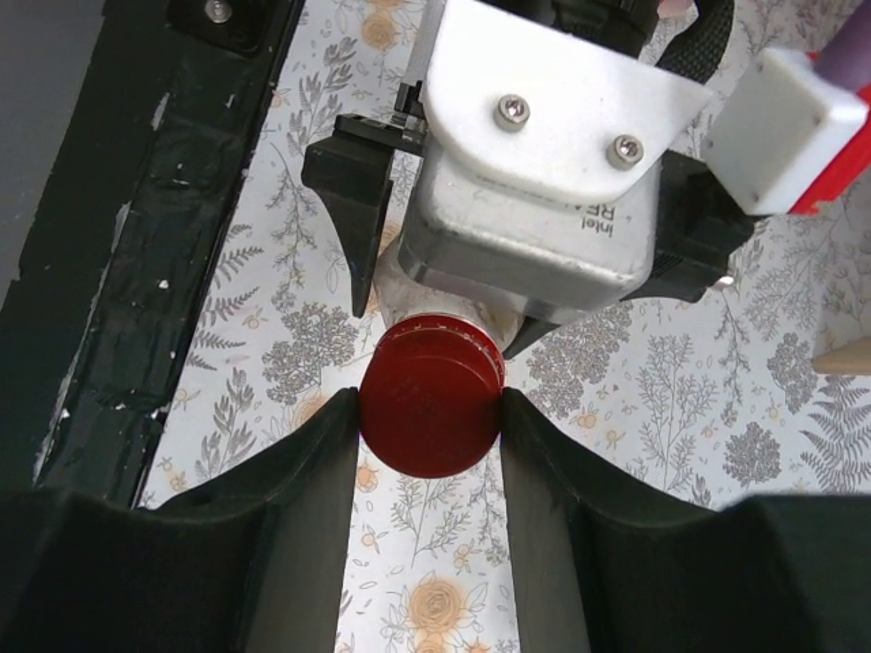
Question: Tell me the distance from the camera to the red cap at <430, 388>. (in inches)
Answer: 5 inches

